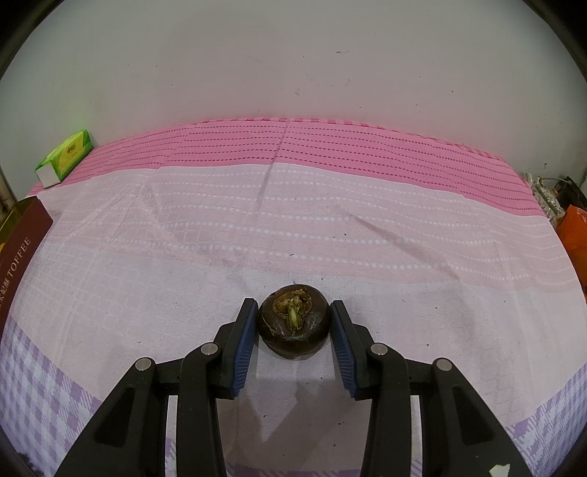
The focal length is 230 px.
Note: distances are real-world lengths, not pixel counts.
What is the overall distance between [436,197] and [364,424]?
0.218 metres

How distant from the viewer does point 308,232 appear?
6.41 inches

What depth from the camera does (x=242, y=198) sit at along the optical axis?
18.8 centimetres

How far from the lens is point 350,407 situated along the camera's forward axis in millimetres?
90

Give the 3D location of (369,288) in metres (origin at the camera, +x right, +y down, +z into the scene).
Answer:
(0.048, 0.025, 0.134)

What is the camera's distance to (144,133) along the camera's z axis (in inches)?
12.70

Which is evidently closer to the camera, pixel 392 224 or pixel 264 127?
pixel 392 224

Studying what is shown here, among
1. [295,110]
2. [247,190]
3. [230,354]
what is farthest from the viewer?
[295,110]

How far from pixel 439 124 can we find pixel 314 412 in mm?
423

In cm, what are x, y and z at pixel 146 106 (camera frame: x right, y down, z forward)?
(-26.5, -25.8, 28.6)

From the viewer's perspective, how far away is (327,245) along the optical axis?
15.6 centimetres

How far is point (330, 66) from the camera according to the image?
0.245m

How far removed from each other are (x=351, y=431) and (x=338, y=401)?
0.019 m

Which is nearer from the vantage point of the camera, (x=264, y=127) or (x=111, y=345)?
(x=111, y=345)

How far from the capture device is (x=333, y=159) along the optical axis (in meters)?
0.235

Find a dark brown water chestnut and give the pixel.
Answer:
(292, 327)

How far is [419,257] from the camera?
0.148m

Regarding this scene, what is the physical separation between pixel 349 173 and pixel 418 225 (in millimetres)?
88
